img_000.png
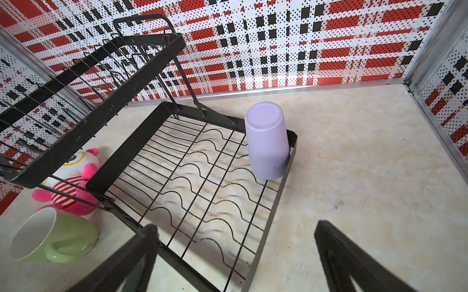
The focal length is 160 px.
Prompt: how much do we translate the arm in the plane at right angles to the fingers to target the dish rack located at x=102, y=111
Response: left 16.3 centimetres, then up 3.2 centimetres

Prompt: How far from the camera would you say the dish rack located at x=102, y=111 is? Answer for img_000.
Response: roughly 19.6 centimetres

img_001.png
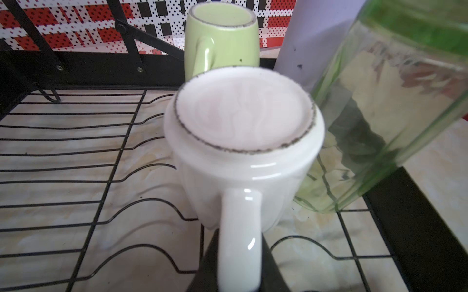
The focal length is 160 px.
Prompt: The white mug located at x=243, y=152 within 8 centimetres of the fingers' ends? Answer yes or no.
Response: yes

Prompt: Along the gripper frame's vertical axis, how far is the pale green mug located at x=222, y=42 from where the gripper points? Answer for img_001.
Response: up 9.6 centimetres

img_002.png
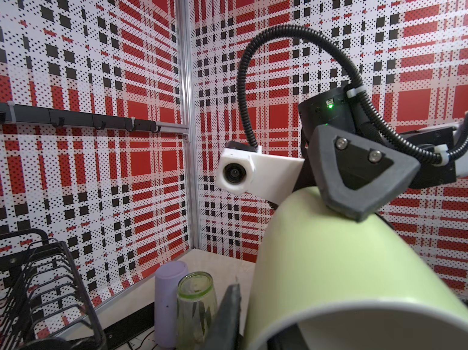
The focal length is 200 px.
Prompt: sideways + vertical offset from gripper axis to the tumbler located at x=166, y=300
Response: left 16.3 centimetres, then down 28.4 centimetres

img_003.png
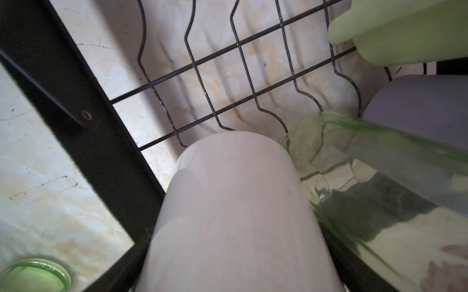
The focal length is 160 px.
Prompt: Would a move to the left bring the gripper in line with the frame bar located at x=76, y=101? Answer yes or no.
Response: yes

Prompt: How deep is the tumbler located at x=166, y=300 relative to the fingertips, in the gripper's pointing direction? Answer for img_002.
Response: roughly 18.8 centimetres

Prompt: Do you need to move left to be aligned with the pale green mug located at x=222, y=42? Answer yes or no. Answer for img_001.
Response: yes

